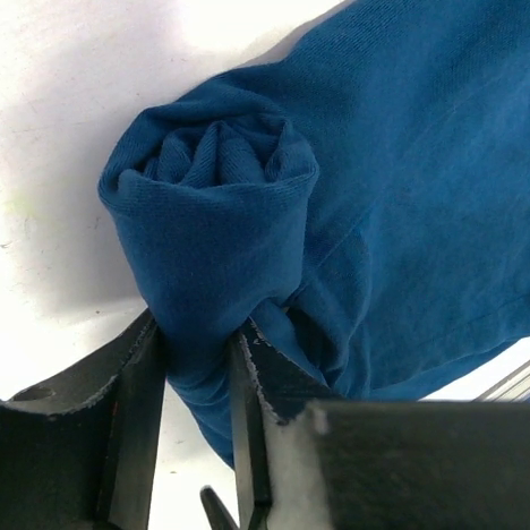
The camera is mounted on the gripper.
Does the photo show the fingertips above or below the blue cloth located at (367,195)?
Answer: below
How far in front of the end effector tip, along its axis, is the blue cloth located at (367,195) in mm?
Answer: 39
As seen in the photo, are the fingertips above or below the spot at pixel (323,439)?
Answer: above
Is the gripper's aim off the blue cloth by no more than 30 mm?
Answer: no
